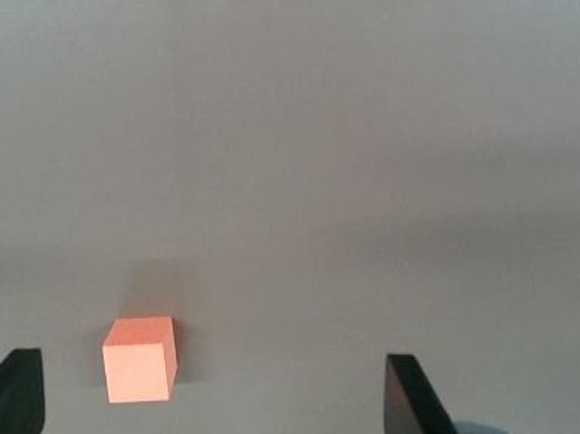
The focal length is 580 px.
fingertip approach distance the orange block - 39.1 centimeters
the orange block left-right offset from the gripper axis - 10.3 centimeters left
